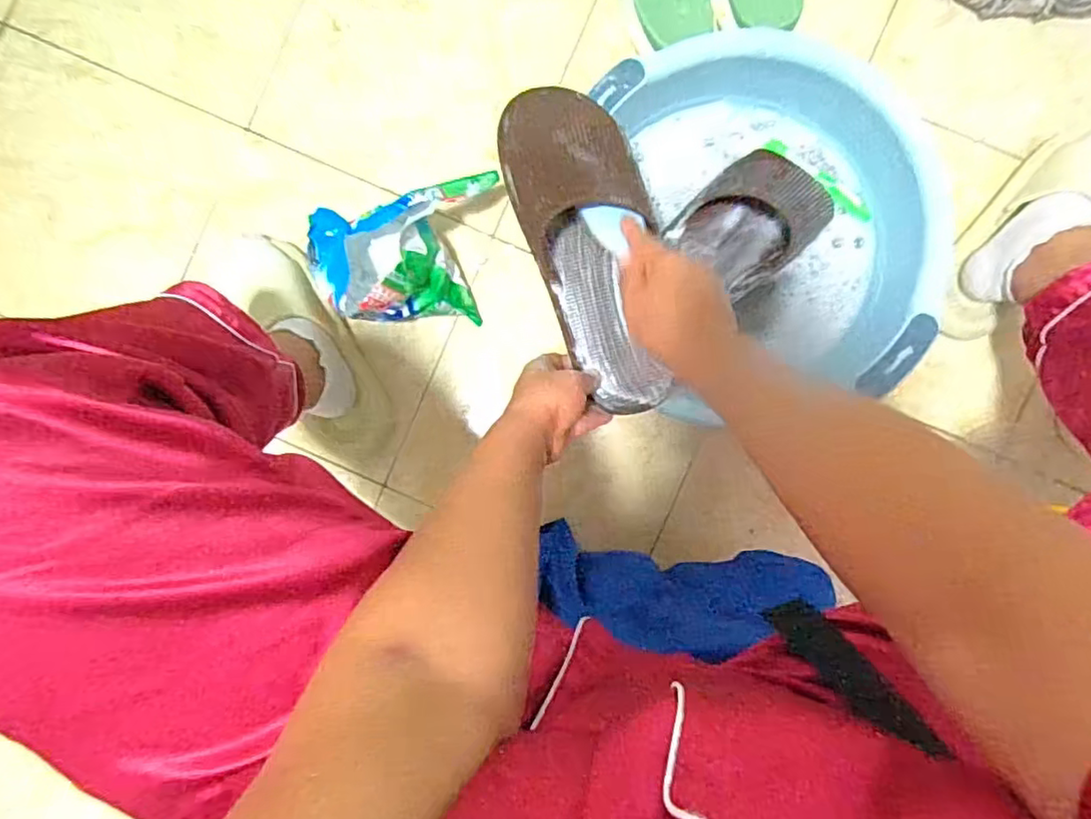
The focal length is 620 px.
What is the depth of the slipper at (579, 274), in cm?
52.7
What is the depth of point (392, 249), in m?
0.583
